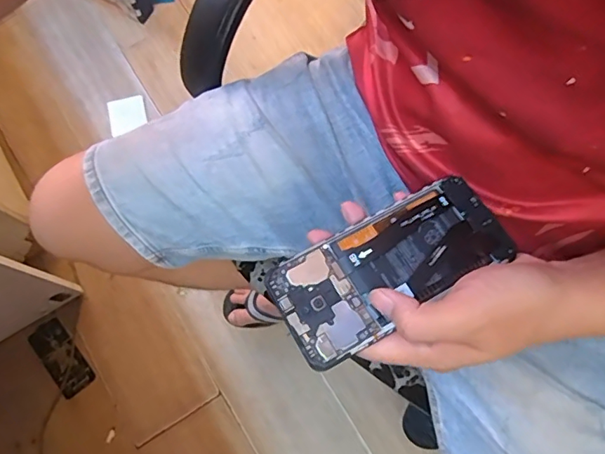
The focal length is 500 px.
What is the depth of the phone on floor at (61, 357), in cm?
102.6
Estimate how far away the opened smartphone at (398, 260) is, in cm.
33.3
